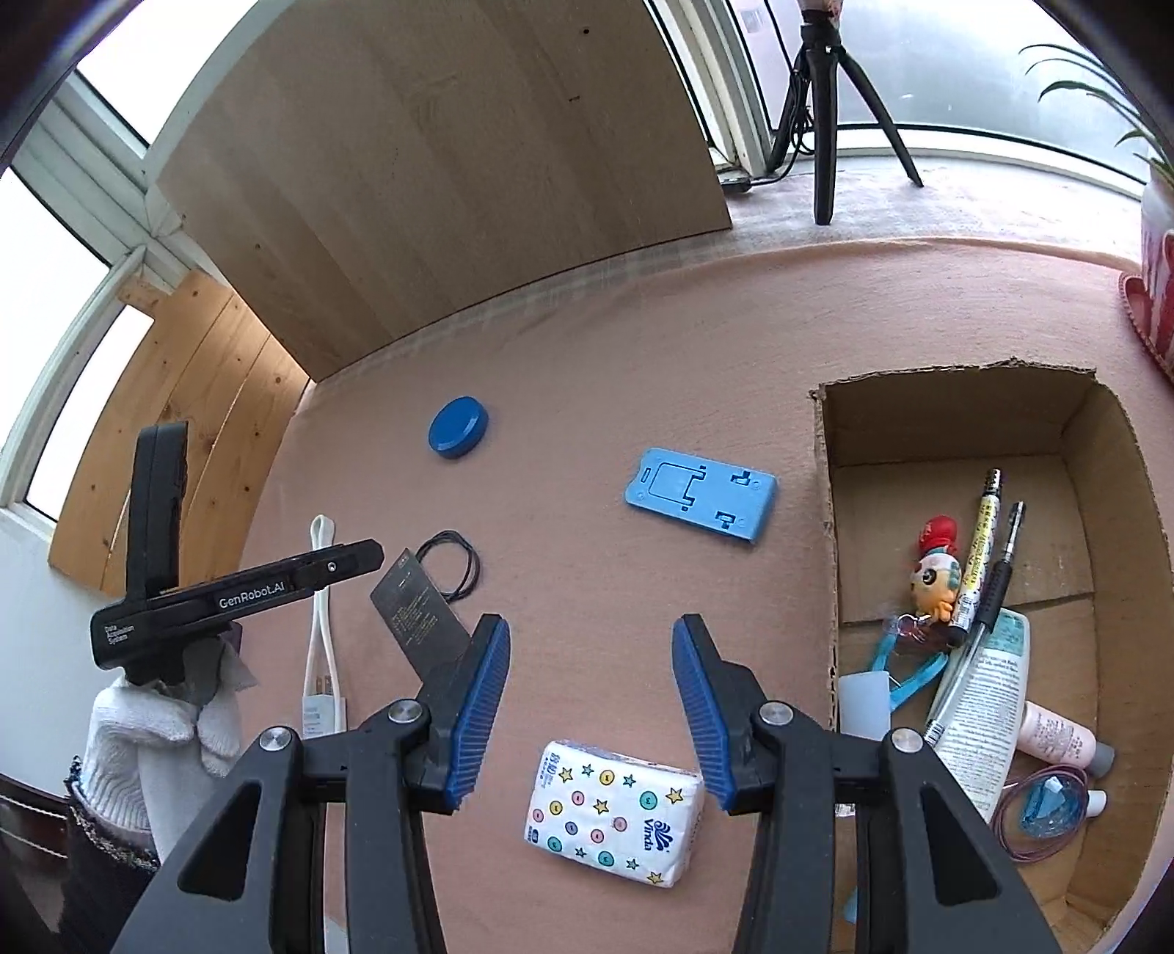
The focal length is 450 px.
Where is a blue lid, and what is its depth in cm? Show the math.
Location: (458, 428)
Opposite edges: (435, 450), (481, 404)
Apparent size = √((481 − 435)² + (450 − 404)²) = 65 px
Real size ≈ 4.8 cm
Depth = focal length × real size / apparent size = 450 × 4.8 / 65 = 33.2 cm
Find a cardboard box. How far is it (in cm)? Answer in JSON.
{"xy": [907, 445], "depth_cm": 16.9}
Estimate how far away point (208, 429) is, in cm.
42.6
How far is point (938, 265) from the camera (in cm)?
21.5
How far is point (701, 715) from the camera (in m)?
0.084
